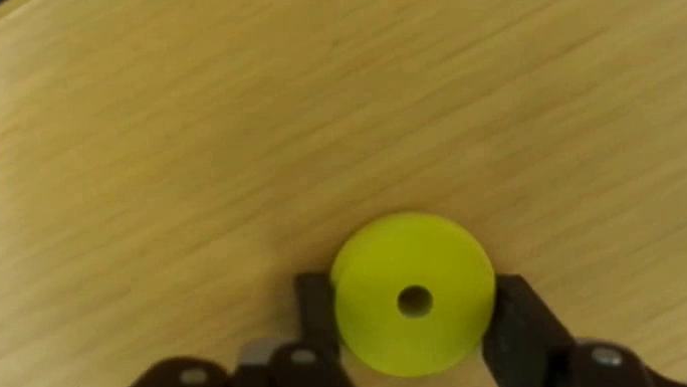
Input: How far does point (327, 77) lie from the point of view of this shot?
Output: It's about 16.2 cm away.
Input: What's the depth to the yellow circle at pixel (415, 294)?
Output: Somewhere near 16.4 cm.
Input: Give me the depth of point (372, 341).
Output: 16.0 cm, roughly.
